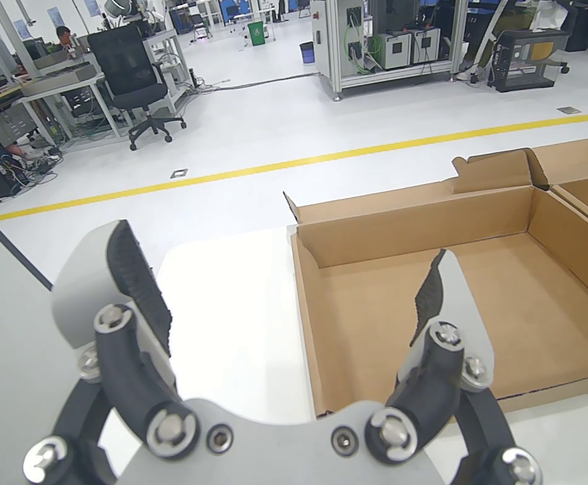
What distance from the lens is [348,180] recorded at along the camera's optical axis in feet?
6.138

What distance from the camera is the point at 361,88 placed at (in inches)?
118.54

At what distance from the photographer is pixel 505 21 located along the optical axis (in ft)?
8.339

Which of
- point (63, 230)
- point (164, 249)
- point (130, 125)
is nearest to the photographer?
point (164, 249)

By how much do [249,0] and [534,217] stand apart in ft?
21.997

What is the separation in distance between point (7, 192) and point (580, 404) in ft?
12.391

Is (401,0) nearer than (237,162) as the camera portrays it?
No

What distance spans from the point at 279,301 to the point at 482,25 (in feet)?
11.693

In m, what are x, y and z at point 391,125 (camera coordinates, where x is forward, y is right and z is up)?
(2.330, 0.774, 0.933)

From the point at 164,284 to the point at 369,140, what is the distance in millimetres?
2111

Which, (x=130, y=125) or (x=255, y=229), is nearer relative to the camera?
(x=255, y=229)

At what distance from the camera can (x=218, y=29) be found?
573.1cm

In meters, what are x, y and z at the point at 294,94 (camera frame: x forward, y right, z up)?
(3.216, 0.008, 1.649)

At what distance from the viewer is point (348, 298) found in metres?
0.363

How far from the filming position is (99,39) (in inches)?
99.32

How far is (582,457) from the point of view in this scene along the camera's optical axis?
0.215 metres

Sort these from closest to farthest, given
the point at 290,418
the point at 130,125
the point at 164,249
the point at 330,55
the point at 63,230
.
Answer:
the point at 290,418 < the point at 164,249 < the point at 63,230 < the point at 330,55 < the point at 130,125

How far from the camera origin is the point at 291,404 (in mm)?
284

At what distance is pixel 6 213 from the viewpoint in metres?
2.272

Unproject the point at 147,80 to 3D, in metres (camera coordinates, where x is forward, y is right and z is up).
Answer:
(2.717, -1.429, 1.584)

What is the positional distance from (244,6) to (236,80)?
2.926 metres

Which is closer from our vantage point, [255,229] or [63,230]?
[255,229]

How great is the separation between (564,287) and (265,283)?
0.354 meters
